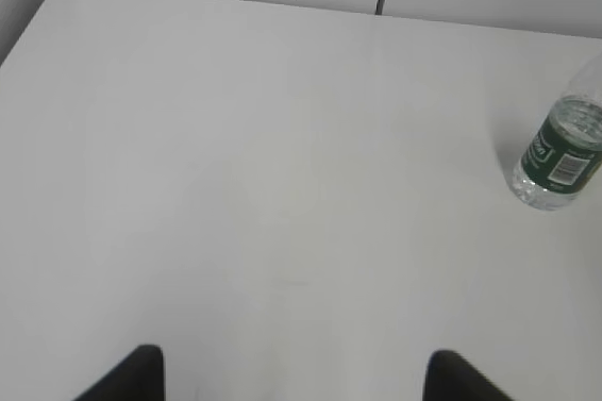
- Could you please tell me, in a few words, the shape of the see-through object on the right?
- Roughly cylindrical
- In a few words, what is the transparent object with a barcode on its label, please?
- A plastic water bottle
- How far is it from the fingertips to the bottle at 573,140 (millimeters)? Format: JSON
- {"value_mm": 384}
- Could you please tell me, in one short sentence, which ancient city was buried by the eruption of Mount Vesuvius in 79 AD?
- The eruption buried Pompeii.
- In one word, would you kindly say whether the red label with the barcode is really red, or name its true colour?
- Green
